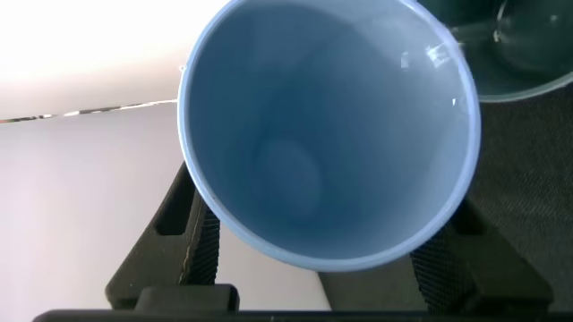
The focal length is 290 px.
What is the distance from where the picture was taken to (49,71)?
33.8 cm

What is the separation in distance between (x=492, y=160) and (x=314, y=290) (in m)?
0.290

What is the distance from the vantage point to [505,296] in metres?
0.062

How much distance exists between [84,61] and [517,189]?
434 mm

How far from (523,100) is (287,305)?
0.342 meters

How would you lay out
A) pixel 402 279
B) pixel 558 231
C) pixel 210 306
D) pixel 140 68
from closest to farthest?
pixel 210 306 < pixel 558 231 < pixel 402 279 < pixel 140 68

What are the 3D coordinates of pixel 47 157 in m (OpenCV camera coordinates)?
(-0.316, -0.003, 0.387)

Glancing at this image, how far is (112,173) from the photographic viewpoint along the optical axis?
1.284 ft

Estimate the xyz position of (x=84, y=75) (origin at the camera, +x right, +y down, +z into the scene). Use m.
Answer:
(-0.242, -0.104, 0.354)

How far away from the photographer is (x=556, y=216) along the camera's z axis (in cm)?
17.7

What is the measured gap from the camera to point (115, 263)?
1.181 feet

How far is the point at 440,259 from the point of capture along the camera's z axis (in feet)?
0.255

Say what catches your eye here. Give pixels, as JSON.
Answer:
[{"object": "light blue tumbler", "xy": [327, 134]}]

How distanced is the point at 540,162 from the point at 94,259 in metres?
0.452

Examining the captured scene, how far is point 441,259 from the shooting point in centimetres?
7.7

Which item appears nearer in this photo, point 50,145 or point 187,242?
point 187,242

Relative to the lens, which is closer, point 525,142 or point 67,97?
point 525,142

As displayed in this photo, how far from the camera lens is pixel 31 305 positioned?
34.0cm
